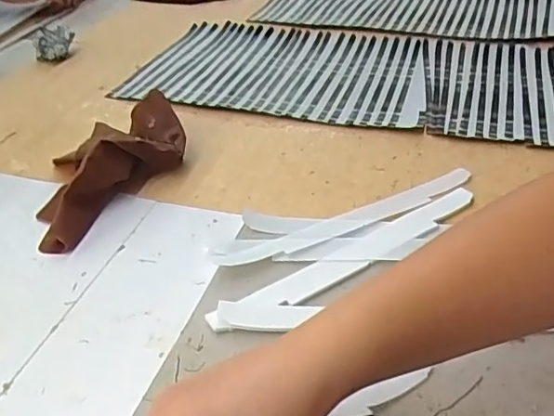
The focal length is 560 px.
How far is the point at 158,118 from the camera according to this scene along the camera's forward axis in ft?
1.89

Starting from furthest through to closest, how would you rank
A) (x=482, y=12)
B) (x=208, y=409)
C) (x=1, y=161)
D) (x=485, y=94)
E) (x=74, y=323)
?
1. (x=482, y=12)
2. (x=485, y=94)
3. (x=1, y=161)
4. (x=74, y=323)
5. (x=208, y=409)

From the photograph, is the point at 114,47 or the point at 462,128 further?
the point at 114,47

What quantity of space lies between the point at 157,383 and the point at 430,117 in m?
0.41

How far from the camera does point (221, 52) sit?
80.8 centimetres

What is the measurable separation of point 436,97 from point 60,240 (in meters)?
0.45

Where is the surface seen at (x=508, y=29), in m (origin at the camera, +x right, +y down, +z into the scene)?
(0.333, -0.257, 0.805)

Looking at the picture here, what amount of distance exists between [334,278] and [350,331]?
6.61 inches

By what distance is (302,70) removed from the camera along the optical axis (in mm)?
723

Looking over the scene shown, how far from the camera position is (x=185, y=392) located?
26.5cm

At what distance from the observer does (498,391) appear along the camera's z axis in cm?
34.0

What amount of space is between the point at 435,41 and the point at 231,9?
396 mm

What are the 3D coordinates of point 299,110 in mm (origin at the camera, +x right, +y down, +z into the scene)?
(26, -111, 641)

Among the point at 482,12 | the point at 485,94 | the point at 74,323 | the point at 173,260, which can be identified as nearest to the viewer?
the point at 74,323

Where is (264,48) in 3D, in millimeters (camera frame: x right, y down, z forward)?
(-18, -228, 799)

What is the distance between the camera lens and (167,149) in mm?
539

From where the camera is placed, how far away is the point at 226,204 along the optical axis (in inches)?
20.18

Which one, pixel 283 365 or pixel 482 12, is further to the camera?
pixel 482 12

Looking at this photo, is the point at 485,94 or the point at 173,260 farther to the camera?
the point at 485,94

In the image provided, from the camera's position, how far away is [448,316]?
0.28 m

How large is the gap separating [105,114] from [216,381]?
0.47 m

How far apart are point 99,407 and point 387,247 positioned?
23.8 centimetres

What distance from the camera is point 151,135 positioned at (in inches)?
22.72
